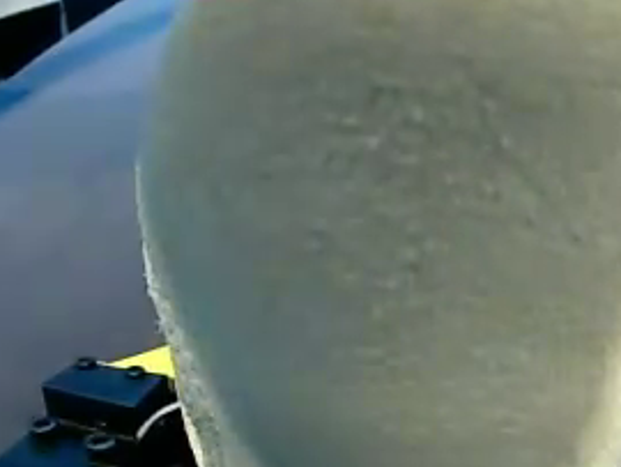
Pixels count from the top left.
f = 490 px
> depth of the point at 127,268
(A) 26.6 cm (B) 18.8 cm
B
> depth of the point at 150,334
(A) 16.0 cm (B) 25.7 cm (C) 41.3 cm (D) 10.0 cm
A
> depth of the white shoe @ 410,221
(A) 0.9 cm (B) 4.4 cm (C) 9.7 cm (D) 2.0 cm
B
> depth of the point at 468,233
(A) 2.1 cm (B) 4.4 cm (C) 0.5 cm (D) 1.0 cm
B
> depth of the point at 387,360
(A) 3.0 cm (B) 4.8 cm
B
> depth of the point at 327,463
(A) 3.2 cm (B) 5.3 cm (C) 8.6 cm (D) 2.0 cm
B
